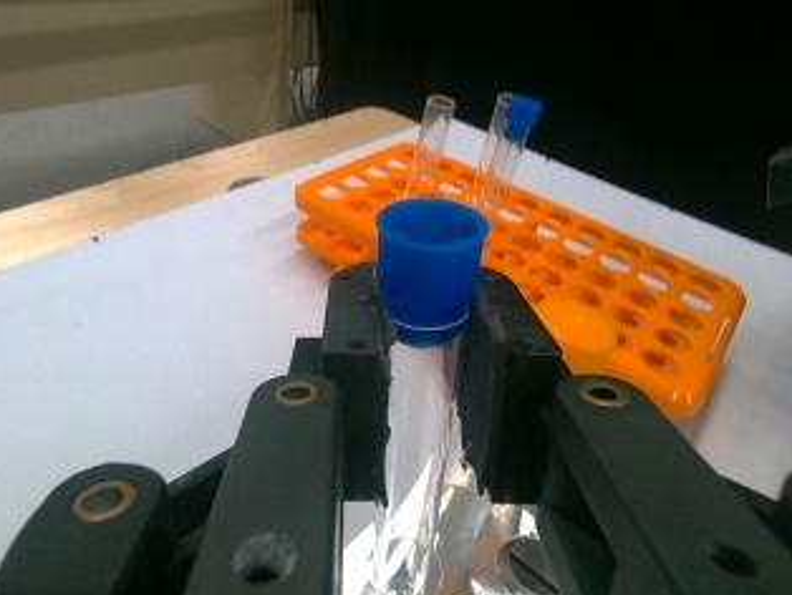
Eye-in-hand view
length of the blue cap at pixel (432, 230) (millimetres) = 26
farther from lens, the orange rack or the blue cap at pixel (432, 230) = orange rack
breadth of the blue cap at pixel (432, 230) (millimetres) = 17
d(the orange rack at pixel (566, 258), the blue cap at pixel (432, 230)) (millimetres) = 234
